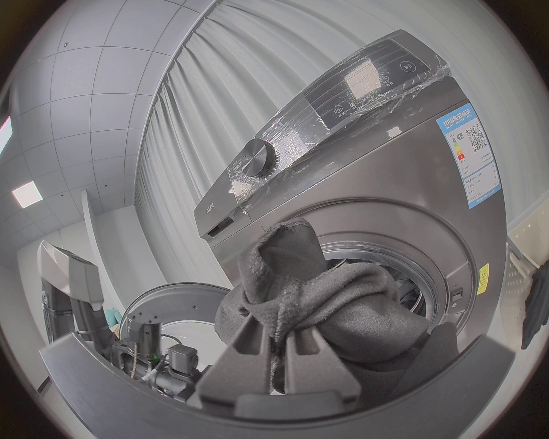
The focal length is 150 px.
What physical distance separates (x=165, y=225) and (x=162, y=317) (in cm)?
212.5

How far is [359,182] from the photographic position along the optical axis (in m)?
0.162

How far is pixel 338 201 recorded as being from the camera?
186 mm

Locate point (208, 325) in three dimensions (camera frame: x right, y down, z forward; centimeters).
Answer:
(-15.3, 24.3, 28.0)

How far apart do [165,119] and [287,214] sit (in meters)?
2.024

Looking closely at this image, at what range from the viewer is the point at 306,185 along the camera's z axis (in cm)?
19.9

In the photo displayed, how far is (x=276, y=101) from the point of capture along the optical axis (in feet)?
2.269

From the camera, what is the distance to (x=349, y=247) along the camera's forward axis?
20.0 cm

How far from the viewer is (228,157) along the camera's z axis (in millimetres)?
937

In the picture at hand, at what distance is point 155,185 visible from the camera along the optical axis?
1.793 m

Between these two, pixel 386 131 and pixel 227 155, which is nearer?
pixel 386 131

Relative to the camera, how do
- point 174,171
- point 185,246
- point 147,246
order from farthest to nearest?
point 147,246 → point 185,246 → point 174,171

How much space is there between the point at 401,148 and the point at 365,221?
0.103 metres

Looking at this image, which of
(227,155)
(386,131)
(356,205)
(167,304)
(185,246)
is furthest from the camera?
(185,246)

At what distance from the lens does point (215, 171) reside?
1.023m

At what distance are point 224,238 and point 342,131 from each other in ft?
1.043

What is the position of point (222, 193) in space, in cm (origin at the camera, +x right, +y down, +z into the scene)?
(-10.9, -5.5, 29.9)

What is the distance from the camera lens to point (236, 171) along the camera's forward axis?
0.263 meters

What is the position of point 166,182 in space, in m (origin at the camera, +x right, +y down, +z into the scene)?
(-1.329, -0.454, 1.548)

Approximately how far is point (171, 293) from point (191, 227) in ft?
4.414

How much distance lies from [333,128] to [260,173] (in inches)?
4.61

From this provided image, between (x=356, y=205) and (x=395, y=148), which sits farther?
(x=356, y=205)
